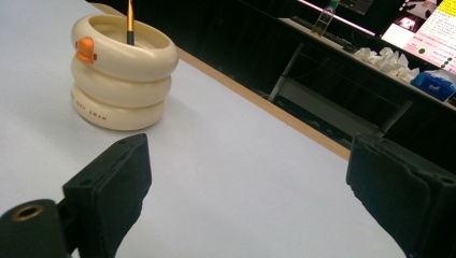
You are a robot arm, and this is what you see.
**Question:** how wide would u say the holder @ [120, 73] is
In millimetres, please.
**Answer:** 100 millimetres

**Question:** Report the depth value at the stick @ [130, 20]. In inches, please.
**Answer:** 9.7 inches

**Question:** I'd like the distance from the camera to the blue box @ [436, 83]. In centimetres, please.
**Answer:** 110.2 centimetres

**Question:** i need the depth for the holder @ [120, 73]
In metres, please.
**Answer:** 0.217 metres

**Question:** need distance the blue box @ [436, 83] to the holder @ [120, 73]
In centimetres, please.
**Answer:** 141.2 centimetres

